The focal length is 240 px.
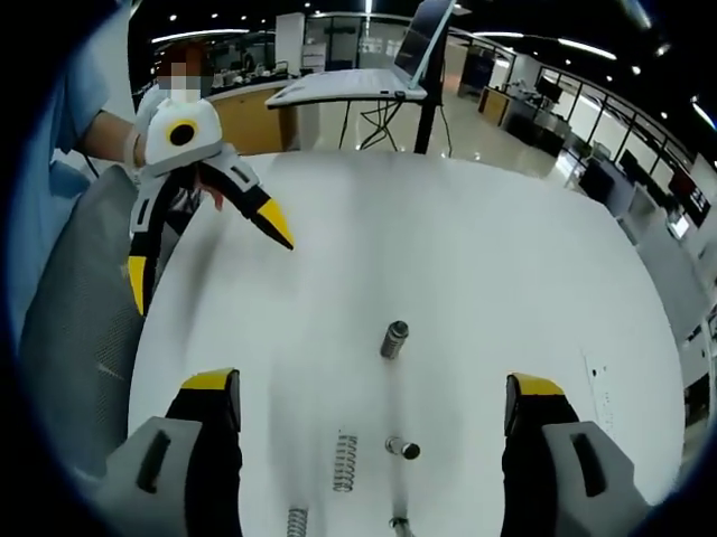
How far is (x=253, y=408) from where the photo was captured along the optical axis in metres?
0.166

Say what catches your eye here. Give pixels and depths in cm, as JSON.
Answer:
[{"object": "covered pin", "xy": [398, 329], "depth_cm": 16.3}]

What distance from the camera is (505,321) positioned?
9.26 inches

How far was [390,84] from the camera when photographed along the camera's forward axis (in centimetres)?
32.0

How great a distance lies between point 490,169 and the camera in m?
0.463

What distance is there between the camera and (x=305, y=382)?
187 mm

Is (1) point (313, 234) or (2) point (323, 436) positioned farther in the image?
(1) point (313, 234)

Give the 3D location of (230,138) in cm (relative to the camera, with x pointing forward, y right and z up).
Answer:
(162.4, -124.3, 122.3)

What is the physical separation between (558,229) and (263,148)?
2.176 metres

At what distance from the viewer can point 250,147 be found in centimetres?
173.1

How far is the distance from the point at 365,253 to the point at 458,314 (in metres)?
0.127

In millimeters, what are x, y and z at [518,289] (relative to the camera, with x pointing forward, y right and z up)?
(264, 194, -20)

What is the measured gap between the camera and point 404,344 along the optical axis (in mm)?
216

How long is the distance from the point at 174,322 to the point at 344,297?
0.671ft

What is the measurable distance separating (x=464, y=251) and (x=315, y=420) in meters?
0.262

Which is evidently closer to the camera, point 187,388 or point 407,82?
point 187,388

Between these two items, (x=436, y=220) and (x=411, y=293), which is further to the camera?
(x=436, y=220)

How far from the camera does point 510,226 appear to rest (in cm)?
34.1
